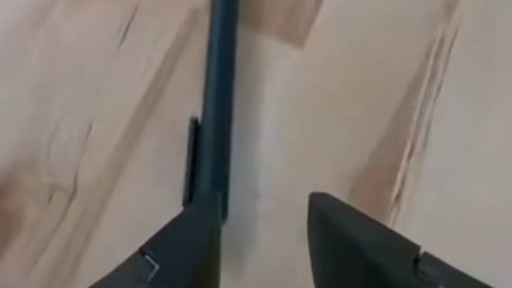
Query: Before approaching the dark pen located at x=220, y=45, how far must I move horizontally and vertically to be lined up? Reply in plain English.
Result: 1.4 centimeters left and 3.0 centimeters up in the gripper's own frame.
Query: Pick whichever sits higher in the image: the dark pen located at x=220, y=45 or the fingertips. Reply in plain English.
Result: In the image, the dark pen located at x=220, y=45 appears higher than the fingertips.
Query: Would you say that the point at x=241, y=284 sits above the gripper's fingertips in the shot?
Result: No.
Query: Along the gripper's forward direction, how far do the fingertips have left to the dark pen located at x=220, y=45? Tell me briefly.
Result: 6.2 centimeters.
